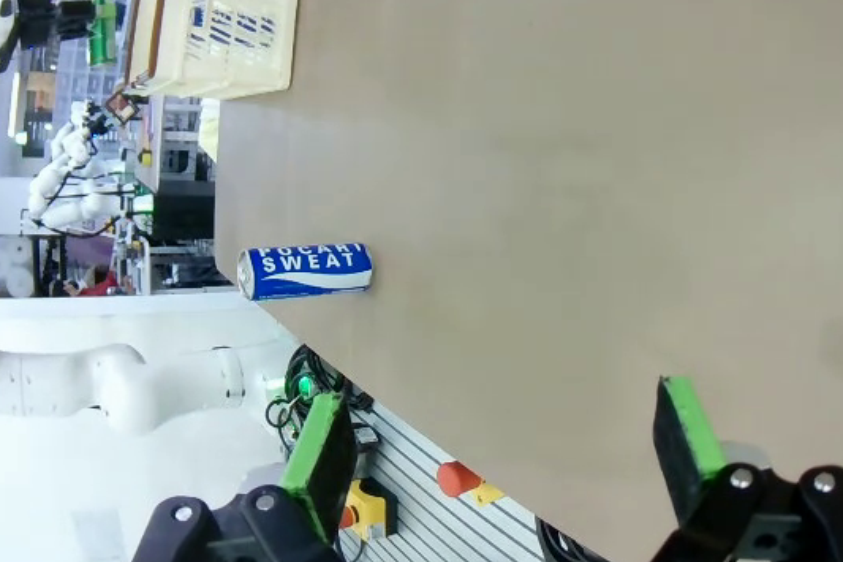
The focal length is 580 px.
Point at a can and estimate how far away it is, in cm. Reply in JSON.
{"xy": [296, 269], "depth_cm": 50.2}
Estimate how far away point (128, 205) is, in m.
2.428
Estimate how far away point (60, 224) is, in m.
2.600
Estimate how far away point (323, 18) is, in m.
0.677
